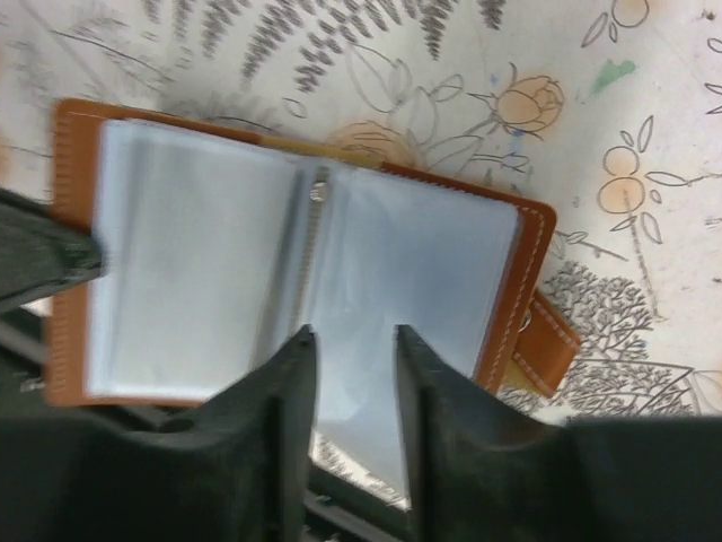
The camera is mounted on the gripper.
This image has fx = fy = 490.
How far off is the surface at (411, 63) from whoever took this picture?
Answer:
Depth: 15.6 centimeters.
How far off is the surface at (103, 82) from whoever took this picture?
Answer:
Depth: 18.8 centimeters.
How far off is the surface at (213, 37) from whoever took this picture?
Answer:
Depth: 17.2 centimeters.
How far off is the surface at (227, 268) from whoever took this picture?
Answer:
Depth: 16.5 centimeters.
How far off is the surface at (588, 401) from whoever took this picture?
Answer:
Depth: 16.3 centimeters.
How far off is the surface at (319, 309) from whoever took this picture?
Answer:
Depth: 17.7 centimeters.
